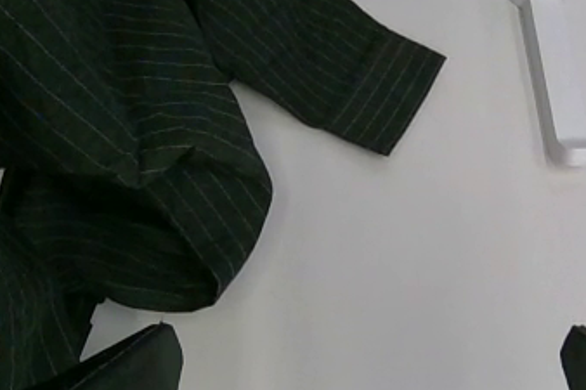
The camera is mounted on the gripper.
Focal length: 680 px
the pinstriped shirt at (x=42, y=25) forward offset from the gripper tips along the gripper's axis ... 16 centimeters
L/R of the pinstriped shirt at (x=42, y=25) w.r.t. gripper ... left
